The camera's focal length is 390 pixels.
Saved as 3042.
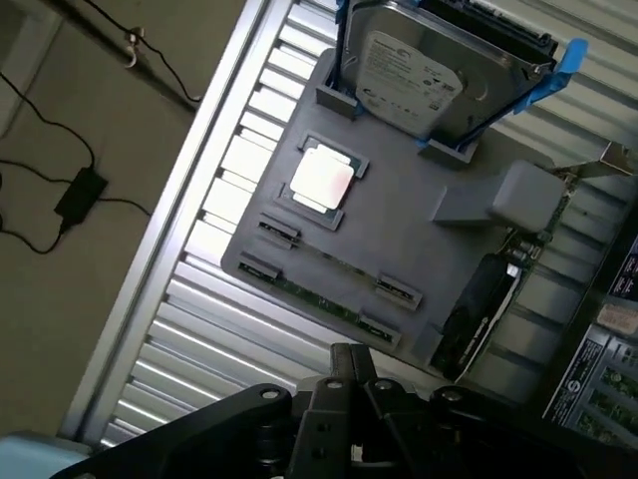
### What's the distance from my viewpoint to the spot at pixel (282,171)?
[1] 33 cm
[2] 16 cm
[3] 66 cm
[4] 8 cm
1

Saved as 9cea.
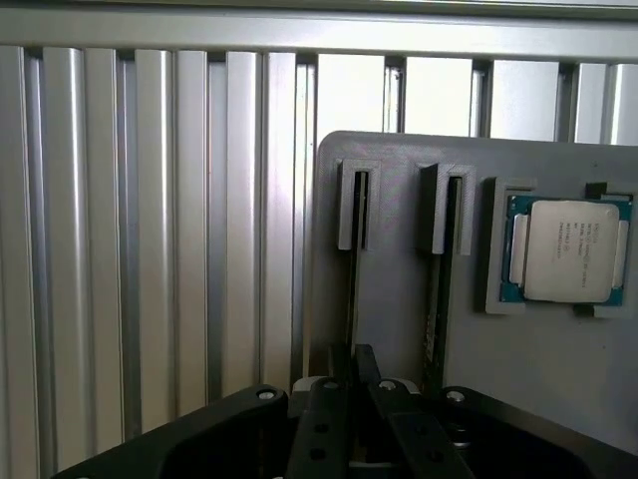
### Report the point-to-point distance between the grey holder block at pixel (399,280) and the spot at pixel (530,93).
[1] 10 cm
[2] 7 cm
1

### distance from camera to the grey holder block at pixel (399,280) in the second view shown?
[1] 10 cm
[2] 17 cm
2

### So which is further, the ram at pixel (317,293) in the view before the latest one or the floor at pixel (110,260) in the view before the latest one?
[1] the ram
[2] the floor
2

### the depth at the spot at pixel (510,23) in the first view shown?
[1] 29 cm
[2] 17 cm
2

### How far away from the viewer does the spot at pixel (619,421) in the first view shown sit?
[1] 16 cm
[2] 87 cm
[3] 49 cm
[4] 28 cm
4

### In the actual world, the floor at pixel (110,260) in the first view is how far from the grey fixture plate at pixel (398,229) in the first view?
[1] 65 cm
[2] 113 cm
2

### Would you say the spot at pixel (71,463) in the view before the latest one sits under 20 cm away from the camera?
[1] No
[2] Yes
1

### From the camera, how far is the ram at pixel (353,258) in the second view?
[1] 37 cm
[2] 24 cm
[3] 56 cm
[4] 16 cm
4

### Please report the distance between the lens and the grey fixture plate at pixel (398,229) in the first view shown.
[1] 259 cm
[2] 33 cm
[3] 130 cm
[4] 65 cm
2

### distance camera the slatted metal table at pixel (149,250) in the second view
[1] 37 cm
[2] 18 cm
2

